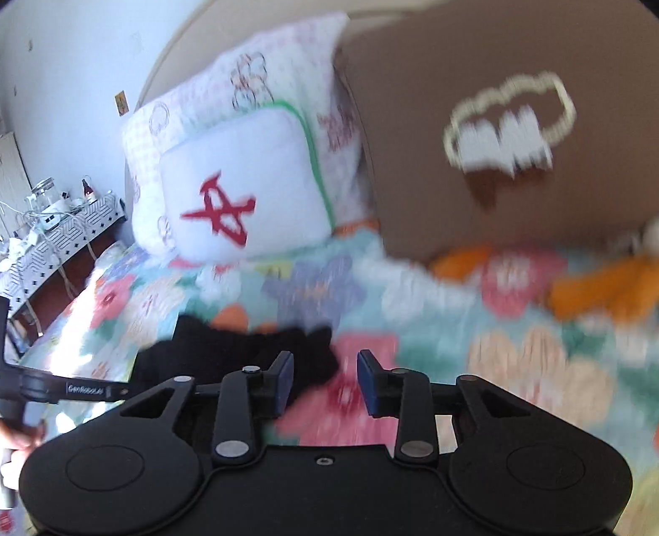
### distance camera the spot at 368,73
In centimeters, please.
34.8

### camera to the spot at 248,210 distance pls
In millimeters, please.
460

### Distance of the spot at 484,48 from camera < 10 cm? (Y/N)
N.

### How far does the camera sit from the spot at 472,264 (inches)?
13.8

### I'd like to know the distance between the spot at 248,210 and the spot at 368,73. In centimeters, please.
26.4

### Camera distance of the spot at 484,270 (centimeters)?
34.6

